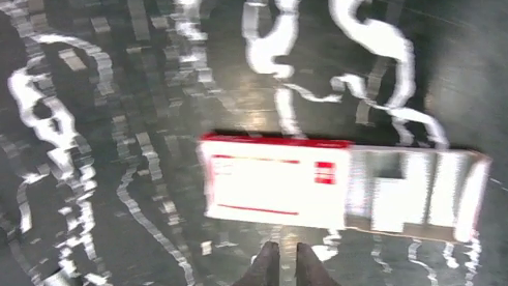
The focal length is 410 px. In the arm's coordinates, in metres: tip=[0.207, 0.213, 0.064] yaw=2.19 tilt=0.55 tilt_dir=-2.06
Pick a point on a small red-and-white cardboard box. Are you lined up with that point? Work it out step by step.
Small red-and-white cardboard box: at (280, 182)
Going straight down, the gripper lands at: (313, 211)
Offset right in the image ≈ -0.015 m
Offset up in the image ≈ 0.013 m
Image right, in the arm's axes = (cos(yaw), sin(yaw)) = (cos(2.19), sin(2.19)) = (-0.580, 0.814)
Image up, in the arm's axes = (-sin(yaw), cos(yaw)) = (-0.814, -0.580)
Move = offset right × image right + offset up × image up = -0.015 × (-0.580, 0.814) + 0.013 × (-0.814, -0.580) = (-0.002, -0.020) m
Target = tip + move = (0.207, 0.213) + (-0.002, -0.020) = (0.205, 0.193) m
Length of the move = √((-0.002)² + (-0.020)²) = 0.02010 m
Lined up (within 0.02 m)? 0.02010 ≥ 0.02, so no
